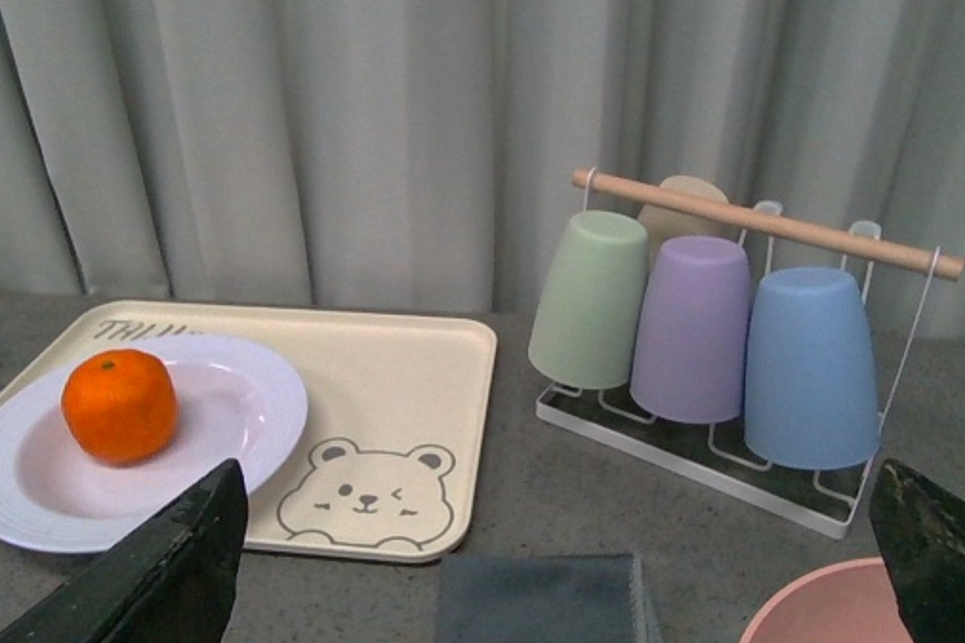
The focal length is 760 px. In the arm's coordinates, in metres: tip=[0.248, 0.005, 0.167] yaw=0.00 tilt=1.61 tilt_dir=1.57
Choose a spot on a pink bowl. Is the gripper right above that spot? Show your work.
Pink bowl: at (805, 638)
Where the gripper would land: below the picture
Gap right in the picture ≈ 0.137 m
Gap up in the picture ≈ 0.159 m
Picture right, in the arm's axes = (cos(yaw), sin(yaw)) = (cos(0.00), sin(0.00)) = (1.000, 0.000)
Picture up, in the arm's axes = (-sin(yaw), cos(yaw)) = (0.000, 1.000)
Move = gap right × picture right + gap up × picture up = 0.137 × (1.000, 0.000) + 0.159 × (0.000, 1.000) = (0.137, 0.159) m
Target = tip + move = (0.248, 0.005) + (0.137, 0.159) = (0.385, 0.164) m
Distance to move = √(0.137² + 0.159²) = 0.210 m
Lined up (within 0.02 m)? 0.210 ≥ 0.02, so no
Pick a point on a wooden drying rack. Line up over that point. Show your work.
Wooden drying rack: at (903, 256)
Where the gripper would land: below the picture
Gap right in the picture ≈ 0.239 m
Gap up in the picture ≈ 0.335 m
Picture right, in the arm's axes = (cos(yaw), sin(yaw)) = (cos(0.00), sin(0.00)) = (1.000, 0.000)
Picture up, in the arm's axes = (-sin(yaw), cos(yaw)) = (0.000, 1.000)
Move = gap right × picture right + gap up × picture up = 0.239 × (1.000, 0.000) + 0.335 × (0.000, 1.000) = (0.239, 0.335) m
Target = tip + move = (0.248, 0.005) + (0.239, 0.335) = (0.487, 0.340) m
Distance to move = √(0.239² + 0.335²) = 0.412 m
Lined up before the move (within 0.02 m)? 0.412 ≥ 0.02, so no
